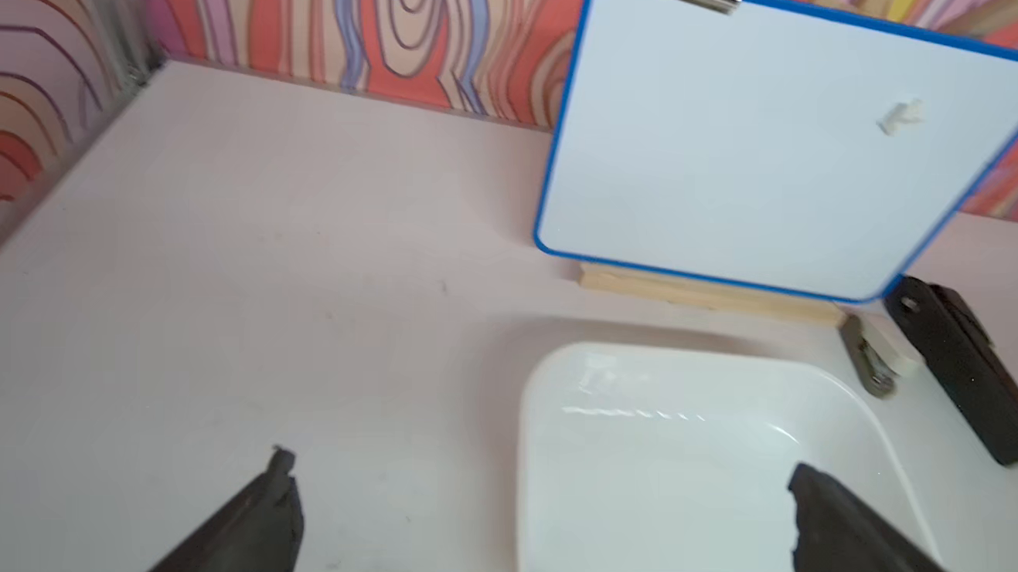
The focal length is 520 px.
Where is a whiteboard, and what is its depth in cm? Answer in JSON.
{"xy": [729, 167], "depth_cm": 36.7}
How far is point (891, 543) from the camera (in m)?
0.07
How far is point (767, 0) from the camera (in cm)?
30.3
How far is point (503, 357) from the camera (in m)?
0.39
